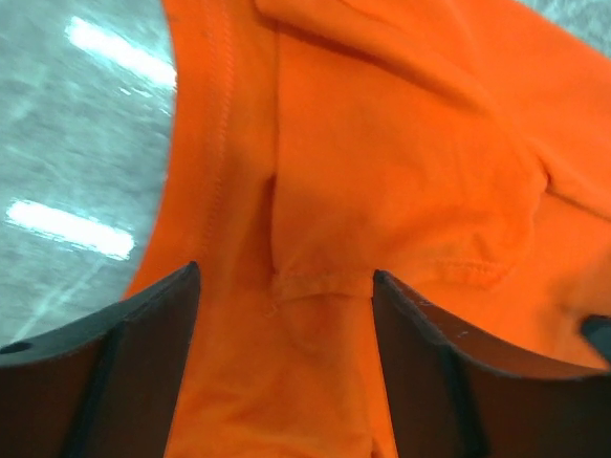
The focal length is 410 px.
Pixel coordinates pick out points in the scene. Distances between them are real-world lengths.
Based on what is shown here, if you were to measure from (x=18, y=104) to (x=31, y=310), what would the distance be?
0.323 ft

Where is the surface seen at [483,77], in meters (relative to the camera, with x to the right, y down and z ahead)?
(0.100, -0.085, 0.230)

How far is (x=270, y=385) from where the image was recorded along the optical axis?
0.784 feet

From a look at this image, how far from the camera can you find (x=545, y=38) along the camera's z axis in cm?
23.9

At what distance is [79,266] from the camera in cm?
20.2

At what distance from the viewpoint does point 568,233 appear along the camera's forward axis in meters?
0.285

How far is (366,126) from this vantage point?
0.217 metres

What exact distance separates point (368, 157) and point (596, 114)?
162 millimetres

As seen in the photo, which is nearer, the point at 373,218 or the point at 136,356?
the point at 136,356

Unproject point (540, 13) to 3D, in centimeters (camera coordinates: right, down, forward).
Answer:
(14.0, -12.9, 24.3)

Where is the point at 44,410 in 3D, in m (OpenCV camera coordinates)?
(-0.039, 0.027, 0.061)

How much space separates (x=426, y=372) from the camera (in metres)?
0.086

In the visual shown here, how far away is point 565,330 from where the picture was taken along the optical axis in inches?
12.06

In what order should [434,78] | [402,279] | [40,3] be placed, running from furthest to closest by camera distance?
1. [402,279]
2. [434,78]
3. [40,3]

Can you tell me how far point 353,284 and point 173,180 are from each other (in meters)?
0.110

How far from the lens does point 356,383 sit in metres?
0.245

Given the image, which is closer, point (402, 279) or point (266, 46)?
point (266, 46)

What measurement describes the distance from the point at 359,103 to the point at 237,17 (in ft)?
0.240

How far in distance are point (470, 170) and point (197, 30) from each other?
0.541 feet

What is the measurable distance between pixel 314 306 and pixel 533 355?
161 mm

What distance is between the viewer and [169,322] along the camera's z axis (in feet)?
0.380

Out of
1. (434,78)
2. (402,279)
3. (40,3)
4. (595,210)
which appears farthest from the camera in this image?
(595,210)

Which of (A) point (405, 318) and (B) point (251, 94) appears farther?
(B) point (251, 94)
